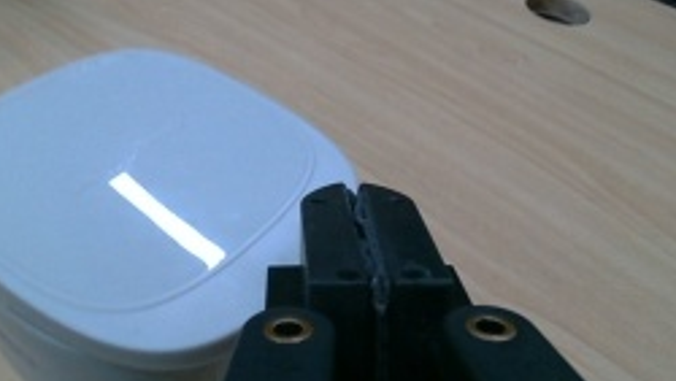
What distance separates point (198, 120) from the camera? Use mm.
Point (198, 120) sits about 165 millimetres away.
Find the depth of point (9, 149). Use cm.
Its depth is about 13.9 centimetres.
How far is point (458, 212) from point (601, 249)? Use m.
That's roughly 0.069 metres.
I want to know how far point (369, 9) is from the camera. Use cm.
Roughly 42.9 centimetres.
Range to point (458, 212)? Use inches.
It's 11.6 inches away.
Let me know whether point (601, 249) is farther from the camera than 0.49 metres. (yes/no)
No
